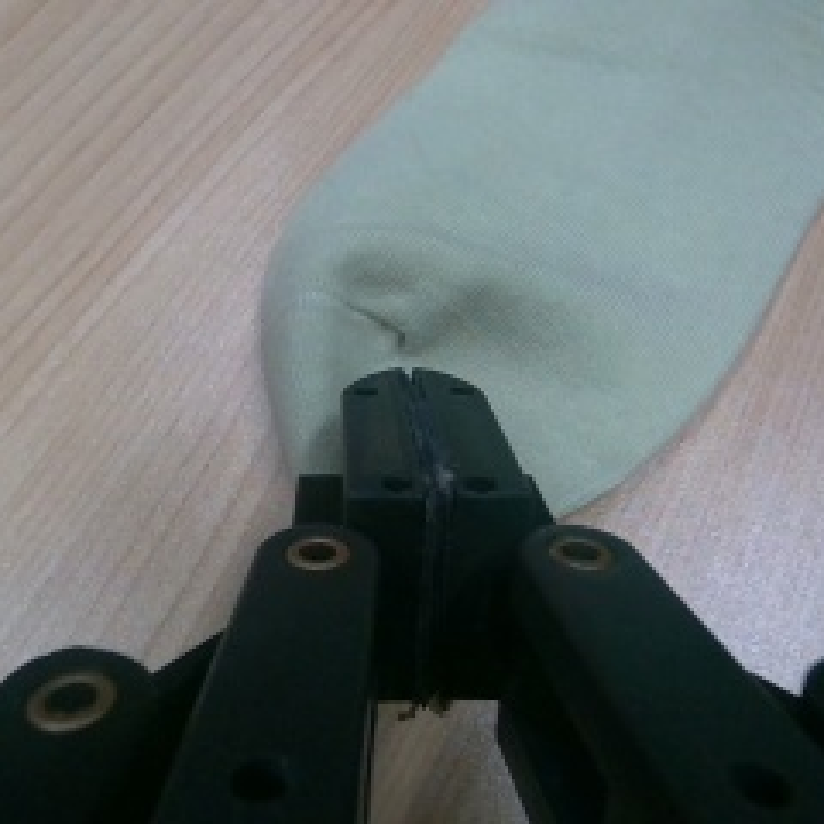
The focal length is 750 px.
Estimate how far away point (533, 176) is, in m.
0.14
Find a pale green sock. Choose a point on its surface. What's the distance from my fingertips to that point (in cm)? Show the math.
Where the fingertips would meet: pixel (400, 462), depth ≈ 11.4 cm
Pale green sock: pixel (540, 242), depth ≈ 12.7 cm
Forward = object depth - fingertip depth = 12.7 - 11.4 = 1.3 cm
Right of the fingertips ≈ 2.5 cm
Down from the fingertips ≈ -3.6 cm
Distance = √(forward² + right² + down²) = √(1.3² + 2.5² + (-3.6)²) = 4.6 cm
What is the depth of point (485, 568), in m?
0.08
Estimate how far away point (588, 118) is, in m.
0.15
